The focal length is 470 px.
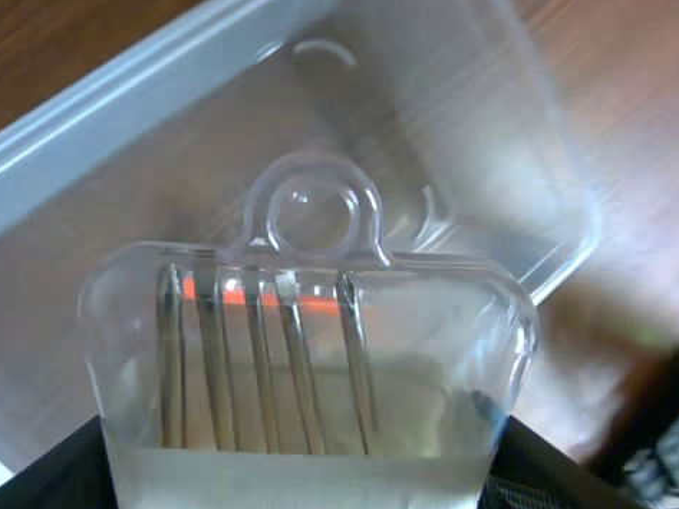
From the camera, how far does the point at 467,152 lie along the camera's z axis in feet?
1.066

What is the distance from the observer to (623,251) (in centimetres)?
39.0

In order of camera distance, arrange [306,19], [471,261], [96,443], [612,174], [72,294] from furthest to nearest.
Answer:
[612,174] > [471,261] > [306,19] > [72,294] > [96,443]

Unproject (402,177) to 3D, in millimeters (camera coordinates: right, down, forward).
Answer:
(40, -51, 309)

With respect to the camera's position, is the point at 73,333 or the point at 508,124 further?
the point at 508,124

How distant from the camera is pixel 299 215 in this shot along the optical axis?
285mm

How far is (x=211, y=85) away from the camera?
10.15 inches

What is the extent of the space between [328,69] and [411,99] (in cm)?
5.9

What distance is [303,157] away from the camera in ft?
0.926

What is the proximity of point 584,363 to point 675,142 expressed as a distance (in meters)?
0.195

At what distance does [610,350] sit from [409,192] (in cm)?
22.9

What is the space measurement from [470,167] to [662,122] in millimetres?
186

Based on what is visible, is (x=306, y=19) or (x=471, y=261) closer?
(x=306, y=19)

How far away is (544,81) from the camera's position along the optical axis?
343mm

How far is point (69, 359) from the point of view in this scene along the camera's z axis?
24.4cm

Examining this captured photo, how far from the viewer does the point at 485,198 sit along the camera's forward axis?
335mm

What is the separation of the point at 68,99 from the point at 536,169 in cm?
30.7

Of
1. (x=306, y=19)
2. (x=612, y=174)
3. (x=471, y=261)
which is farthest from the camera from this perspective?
(x=612, y=174)

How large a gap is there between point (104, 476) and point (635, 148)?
428mm

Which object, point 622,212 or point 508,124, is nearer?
point 508,124

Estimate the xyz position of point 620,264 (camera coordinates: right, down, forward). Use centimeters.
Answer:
(22.5, 0.8, 39.0)

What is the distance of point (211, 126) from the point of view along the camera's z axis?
0.260m

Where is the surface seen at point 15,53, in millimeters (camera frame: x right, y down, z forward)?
(-163, -101, 220)
